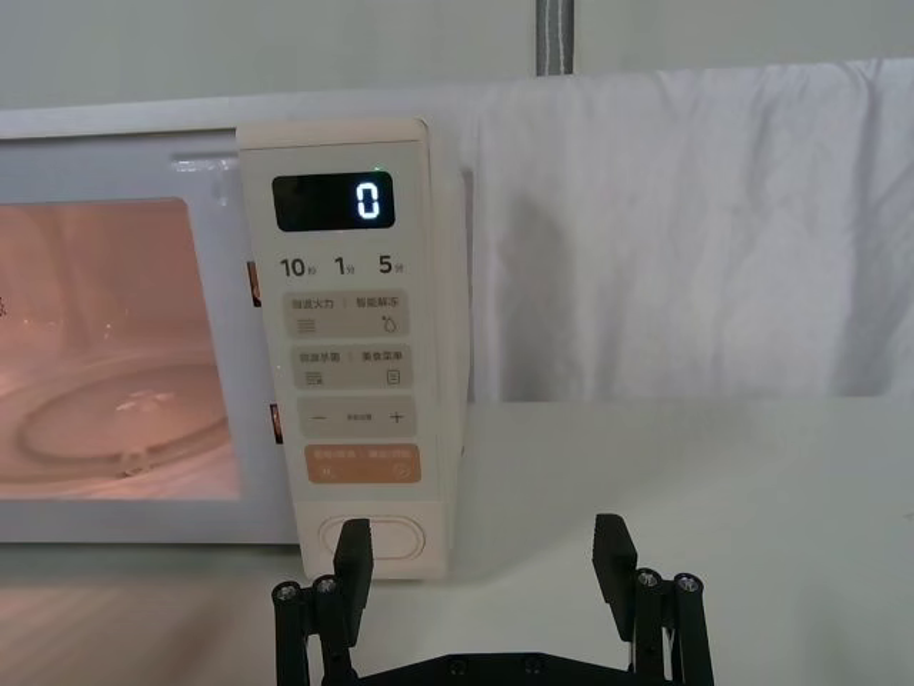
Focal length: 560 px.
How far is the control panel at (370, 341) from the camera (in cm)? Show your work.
True span ≈ 23.9 cm
Edge pixels: (342, 119), (400, 578)
Apparent span = √((400 − 342)² + (578 − 119)²) = 463 px
Distance from the camera = focal length × true span ÷ apparent span = 560 × 23.9 ÷ 463 = 28.9 cm
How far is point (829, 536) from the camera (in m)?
0.36
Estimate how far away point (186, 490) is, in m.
0.30
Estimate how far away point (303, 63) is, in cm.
74.6
